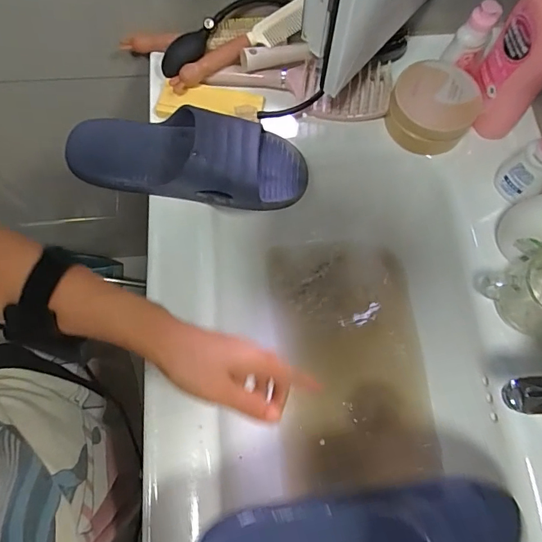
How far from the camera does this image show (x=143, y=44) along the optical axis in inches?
22.28

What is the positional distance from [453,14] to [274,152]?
1.053 ft

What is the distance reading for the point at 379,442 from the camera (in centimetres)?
51.4

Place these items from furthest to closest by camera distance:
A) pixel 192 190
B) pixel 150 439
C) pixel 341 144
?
pixel 341 144
pixel 192 190
pixel 150 439

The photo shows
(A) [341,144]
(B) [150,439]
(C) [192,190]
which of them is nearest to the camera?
(B) [150,439]

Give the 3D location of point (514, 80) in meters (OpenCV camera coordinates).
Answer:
(0.272, -0.214, 0.470)

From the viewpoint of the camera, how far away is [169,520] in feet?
1.36

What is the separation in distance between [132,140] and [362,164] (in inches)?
11.83

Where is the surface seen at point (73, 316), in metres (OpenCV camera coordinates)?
(-0.144, 0.033, 0.306)

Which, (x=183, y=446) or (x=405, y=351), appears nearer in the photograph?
(x=183, y=446)

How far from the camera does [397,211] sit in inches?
23.10

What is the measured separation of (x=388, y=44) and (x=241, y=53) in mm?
182

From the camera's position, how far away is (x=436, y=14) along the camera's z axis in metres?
0.57

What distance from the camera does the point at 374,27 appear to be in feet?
1.44

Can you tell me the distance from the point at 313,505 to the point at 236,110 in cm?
44.3

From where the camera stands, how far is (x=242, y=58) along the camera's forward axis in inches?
20.43

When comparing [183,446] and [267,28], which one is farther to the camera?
[267,28]

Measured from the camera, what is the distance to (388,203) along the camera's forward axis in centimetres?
58.7

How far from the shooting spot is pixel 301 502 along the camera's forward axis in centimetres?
34.6

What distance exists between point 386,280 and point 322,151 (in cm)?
20.2

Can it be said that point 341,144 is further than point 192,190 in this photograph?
Yes

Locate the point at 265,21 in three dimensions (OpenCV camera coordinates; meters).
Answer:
(-0.007, -0.313, 0.527)

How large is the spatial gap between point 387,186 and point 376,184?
0.58 inches
